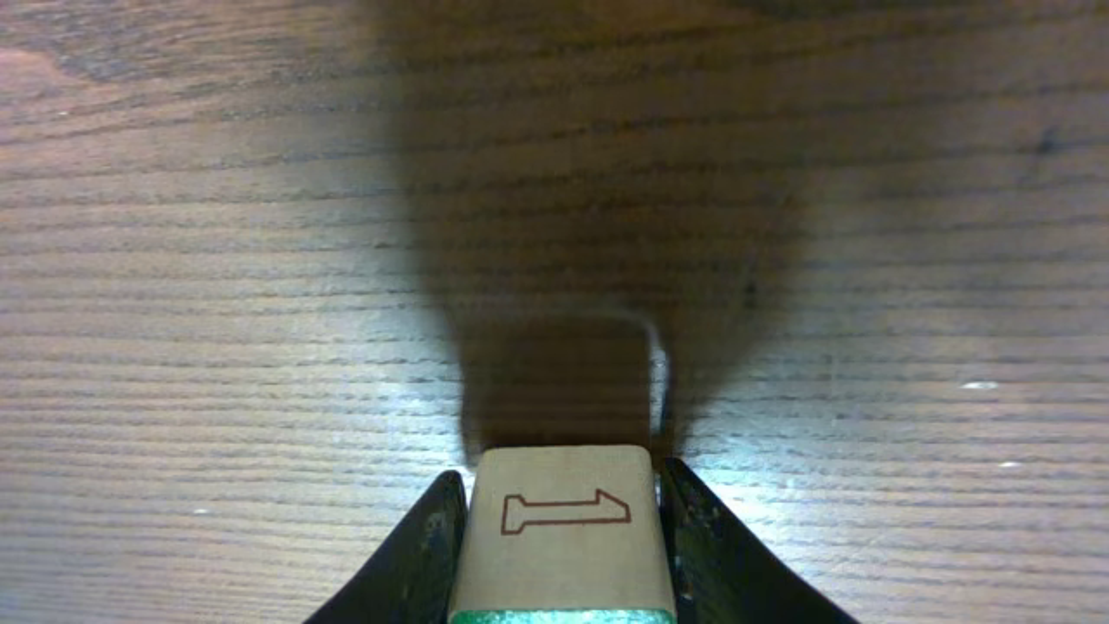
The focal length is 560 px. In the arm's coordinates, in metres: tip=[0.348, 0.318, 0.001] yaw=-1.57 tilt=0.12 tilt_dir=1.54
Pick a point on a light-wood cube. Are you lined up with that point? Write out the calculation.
Light-wood cube: pixel (558, 510)
Where the gripper would land: (553, 480)
Error right in the image ≈ 0.002 m
Error up in the image ≈ 0.010 m, ignoring height (the point only appears below the landing spot because of the viewpoint)
Image right, in the arm's axes = (cos(yaw), sin(yaw)) = (cos(-1.57), sin(-1.57)) = (0.001, -1.000)
Image up, in the arm's axes = (-sin(yaw), cos(yaw)) = (1.000, 0.001)
Move = error right × image right + error up × image up = 0.002 × (0.001, -1.000) + 0.010 × (1.000, 0.001) = (0.010, -0.002) m
Target = tip + move = (0.348, 0.318) + (0.010, -0.002) = (0.358, 0.316) m
Length of the move = √(0.010² + (-0.002)²) = 0.010 m
Lined up (within 0.02 m)? 0.010 < 0.02, so yes
